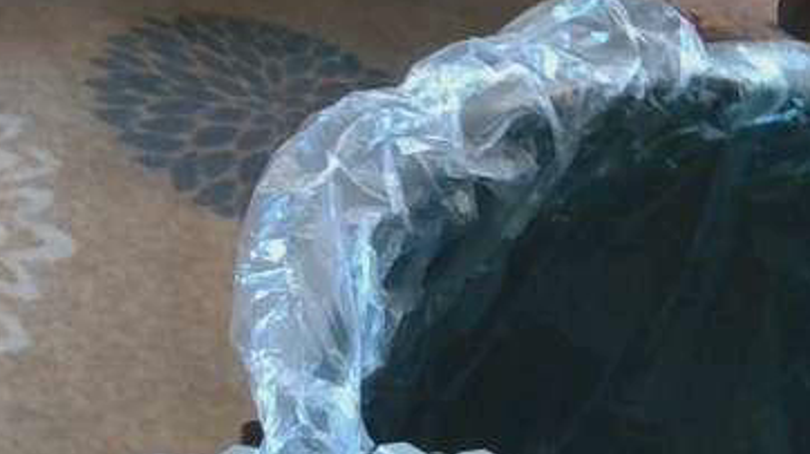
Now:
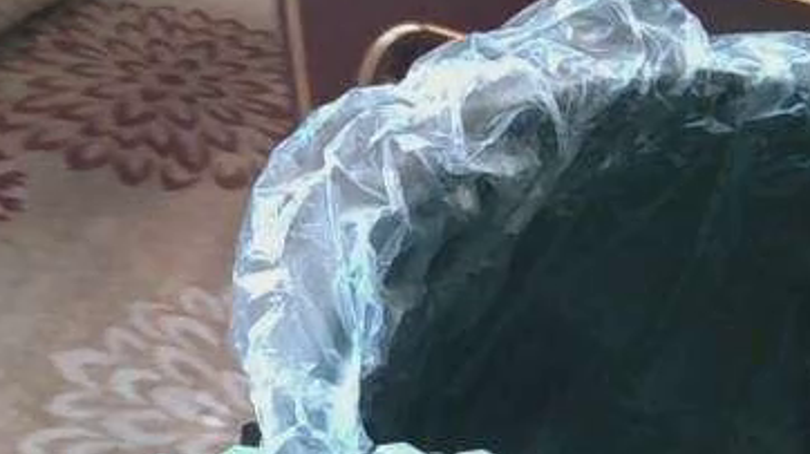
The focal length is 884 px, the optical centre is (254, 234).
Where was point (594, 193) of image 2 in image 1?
moved
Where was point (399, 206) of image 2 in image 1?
moved
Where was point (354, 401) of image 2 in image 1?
moved
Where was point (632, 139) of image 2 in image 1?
moved
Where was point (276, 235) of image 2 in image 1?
moved
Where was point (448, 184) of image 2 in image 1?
moved
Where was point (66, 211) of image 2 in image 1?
out of view
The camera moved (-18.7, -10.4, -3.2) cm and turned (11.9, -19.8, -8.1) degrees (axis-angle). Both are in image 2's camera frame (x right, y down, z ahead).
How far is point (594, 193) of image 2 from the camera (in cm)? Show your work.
Same point in image 1: it moved, so can't triangulate
Depth ≈ 22.3 cm
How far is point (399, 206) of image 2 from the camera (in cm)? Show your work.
Same point in image 1: it moved, so can't triangulate
Depth ≈ 18.7 cm
